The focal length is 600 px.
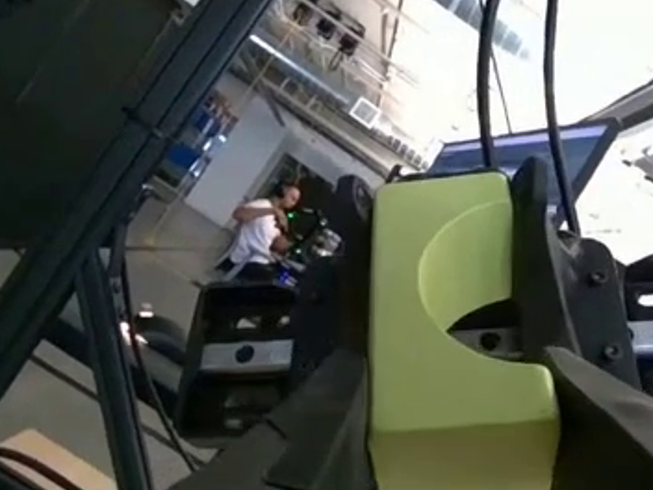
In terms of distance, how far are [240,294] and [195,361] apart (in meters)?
0.029

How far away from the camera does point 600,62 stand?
3.266 metres

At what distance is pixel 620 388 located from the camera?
80 mm

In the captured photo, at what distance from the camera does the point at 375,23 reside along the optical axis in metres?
4.700

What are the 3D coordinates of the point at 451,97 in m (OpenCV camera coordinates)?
(0.978, -1.138, 4.611)

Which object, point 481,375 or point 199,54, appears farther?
point 199,54

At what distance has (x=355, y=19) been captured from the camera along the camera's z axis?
15.559 feet

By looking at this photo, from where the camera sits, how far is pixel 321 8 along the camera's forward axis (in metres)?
4.806

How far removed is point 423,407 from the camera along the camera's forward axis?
9.0 centimetres

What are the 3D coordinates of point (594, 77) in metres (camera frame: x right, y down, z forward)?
(1.577, -0.989, 3.396)

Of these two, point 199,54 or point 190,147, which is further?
point 190,147

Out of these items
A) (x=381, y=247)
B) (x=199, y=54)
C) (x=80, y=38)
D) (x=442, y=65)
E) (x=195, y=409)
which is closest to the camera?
(x=381, y=247)

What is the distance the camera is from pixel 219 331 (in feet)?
0.708

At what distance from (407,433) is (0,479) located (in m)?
0.545

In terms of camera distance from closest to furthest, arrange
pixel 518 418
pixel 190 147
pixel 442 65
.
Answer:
pixel 518 418 < pixel 442 65 < pixel 190 147

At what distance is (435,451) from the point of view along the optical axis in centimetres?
9.0

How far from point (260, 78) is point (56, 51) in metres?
2.163

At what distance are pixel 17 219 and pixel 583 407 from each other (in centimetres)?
403.3

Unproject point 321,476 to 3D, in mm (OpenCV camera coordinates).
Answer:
(0, 24, 63)

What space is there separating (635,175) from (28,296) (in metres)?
3.880

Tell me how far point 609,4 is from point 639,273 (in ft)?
11.091

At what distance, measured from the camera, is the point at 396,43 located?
468.0 centimetres

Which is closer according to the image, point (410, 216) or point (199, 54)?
point (410, 216)
